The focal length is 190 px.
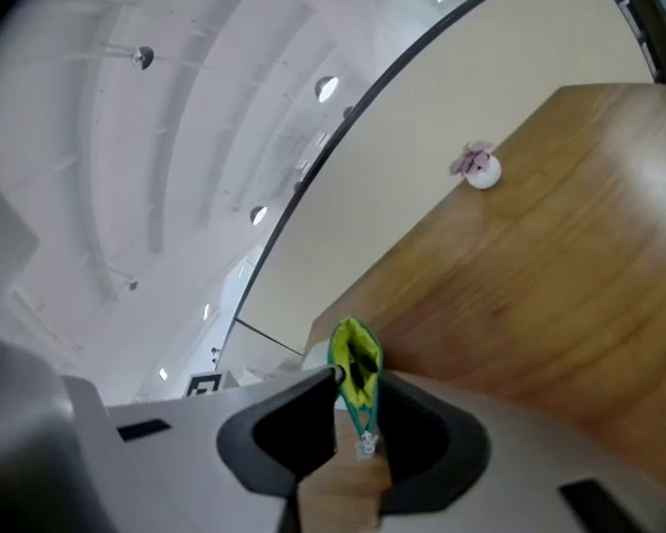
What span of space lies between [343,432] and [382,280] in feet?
1.001

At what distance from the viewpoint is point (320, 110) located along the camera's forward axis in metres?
3.959

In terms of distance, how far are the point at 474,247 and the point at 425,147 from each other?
0.813ft

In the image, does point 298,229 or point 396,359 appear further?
point 298,229

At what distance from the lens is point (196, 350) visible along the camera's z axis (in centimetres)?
445.0

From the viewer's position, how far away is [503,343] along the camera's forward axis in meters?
0.129

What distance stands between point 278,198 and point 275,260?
574.1 centimetres

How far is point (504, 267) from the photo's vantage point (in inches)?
6.68

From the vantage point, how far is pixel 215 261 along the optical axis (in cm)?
476.1

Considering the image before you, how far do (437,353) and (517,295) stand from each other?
4.27 inches

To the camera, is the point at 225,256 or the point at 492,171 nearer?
the point at 492,171

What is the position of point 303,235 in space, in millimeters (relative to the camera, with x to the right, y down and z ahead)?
(-80, -83, 520)

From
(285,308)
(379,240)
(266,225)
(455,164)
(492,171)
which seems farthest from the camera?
(266,225)

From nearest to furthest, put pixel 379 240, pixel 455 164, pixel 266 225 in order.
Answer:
pixel 455 164 < pixel 379 240 < pixel 266 225

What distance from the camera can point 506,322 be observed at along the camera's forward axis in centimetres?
13.7

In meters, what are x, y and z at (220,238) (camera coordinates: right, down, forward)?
(-3.028, -0.760, 4.862)

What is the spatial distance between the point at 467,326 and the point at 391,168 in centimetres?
34.7

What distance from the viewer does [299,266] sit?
0.581m

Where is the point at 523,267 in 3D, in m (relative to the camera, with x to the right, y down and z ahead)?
(0.200, 0.000, 0.147)

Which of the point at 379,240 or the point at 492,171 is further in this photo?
the point at 379,240

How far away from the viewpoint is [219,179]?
4.117 meters

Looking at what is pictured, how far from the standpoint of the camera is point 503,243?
0.614 ft

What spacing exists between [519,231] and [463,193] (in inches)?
7.38
